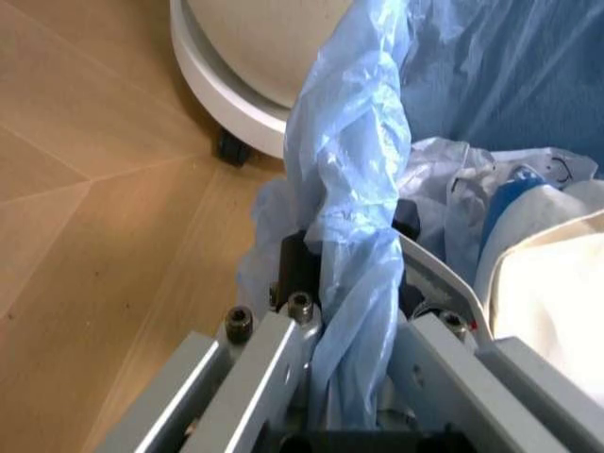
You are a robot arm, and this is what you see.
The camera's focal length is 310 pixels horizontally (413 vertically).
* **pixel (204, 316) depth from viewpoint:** 41.1cm
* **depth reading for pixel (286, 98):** 38.8cm
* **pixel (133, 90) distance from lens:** 49.0cm
